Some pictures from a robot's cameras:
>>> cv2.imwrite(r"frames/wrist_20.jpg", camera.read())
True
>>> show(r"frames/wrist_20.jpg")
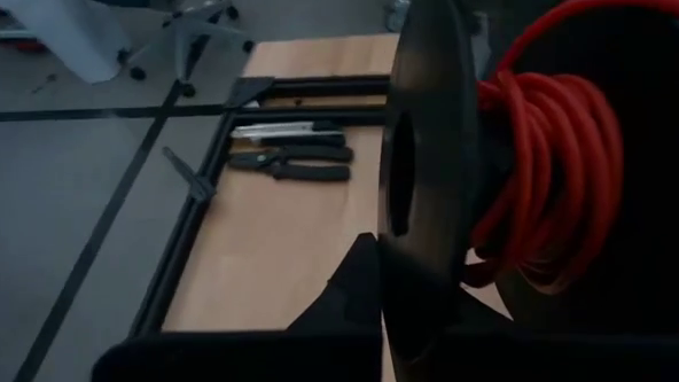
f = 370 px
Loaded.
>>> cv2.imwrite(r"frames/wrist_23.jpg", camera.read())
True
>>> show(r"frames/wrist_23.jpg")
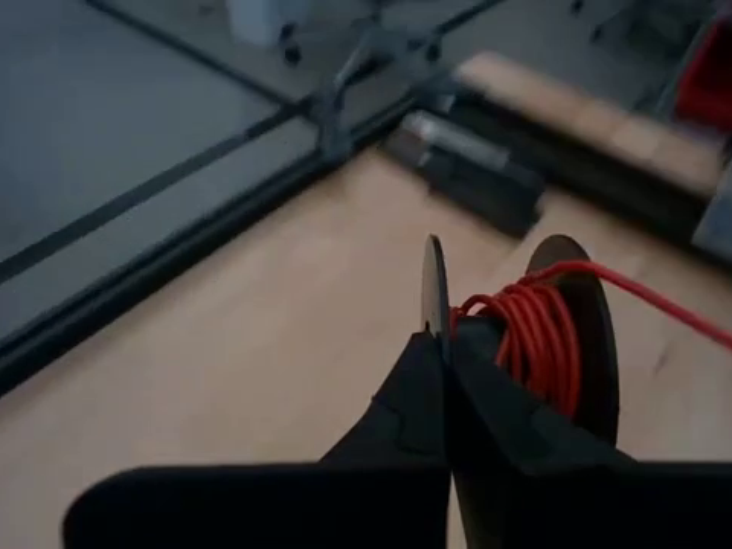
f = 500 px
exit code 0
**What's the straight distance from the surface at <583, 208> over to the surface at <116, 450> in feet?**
1.3

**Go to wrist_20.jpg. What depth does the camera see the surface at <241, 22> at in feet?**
6.8

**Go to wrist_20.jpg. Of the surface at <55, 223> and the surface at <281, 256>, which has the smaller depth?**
surface at <281, 256>

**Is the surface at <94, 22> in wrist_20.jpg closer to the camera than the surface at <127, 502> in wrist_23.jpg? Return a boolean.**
False

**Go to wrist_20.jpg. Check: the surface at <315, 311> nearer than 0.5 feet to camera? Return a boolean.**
True

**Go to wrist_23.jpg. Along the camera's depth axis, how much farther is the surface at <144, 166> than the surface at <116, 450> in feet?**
4.5

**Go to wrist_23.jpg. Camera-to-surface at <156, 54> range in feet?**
6.9

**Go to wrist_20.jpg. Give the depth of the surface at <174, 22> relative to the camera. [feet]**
6.1

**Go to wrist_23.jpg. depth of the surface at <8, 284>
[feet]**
4.3

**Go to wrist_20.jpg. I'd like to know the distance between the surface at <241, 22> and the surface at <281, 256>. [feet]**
6.6

